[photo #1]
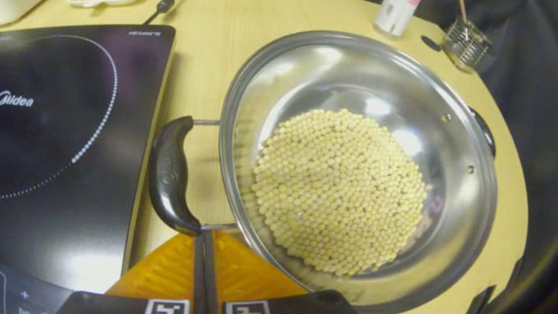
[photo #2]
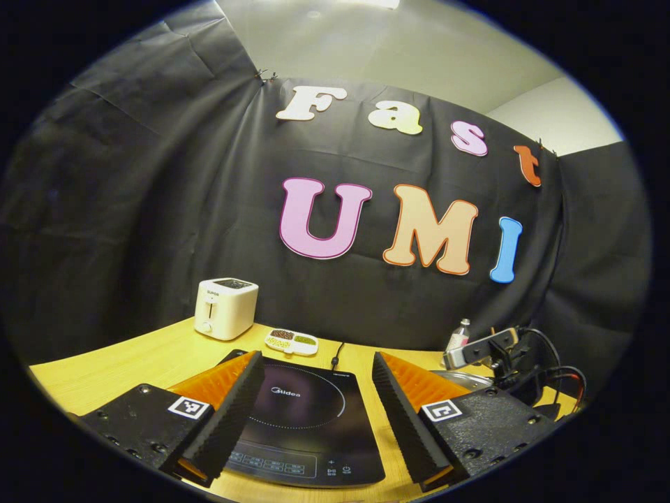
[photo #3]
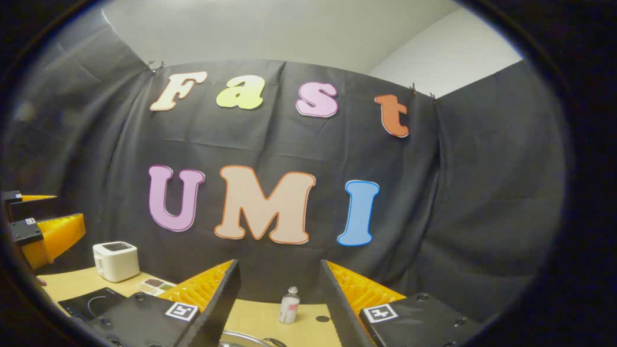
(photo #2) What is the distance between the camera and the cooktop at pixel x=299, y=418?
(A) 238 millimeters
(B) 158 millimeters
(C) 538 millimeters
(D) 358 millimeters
(A) 238 millimeters
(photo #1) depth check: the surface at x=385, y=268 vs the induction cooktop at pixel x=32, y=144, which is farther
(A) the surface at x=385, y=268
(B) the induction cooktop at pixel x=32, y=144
(A) the surface at x=385, y=268
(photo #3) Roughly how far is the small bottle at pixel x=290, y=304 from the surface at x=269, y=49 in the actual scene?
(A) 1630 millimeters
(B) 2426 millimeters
(B) 2426 millimeters
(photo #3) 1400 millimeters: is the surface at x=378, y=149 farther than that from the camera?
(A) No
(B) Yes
(A) No
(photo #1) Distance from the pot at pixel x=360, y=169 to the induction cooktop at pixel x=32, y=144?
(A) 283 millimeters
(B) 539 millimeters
(A) 283 millimeters
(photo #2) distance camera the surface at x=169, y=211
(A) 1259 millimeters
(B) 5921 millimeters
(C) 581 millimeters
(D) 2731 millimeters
(C) 581 millimeters
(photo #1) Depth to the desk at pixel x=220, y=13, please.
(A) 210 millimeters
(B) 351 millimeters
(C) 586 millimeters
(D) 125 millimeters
(B) 351 millimeters
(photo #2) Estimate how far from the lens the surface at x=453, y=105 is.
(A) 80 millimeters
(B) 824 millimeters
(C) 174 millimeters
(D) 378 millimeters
(B) 824 millimeters
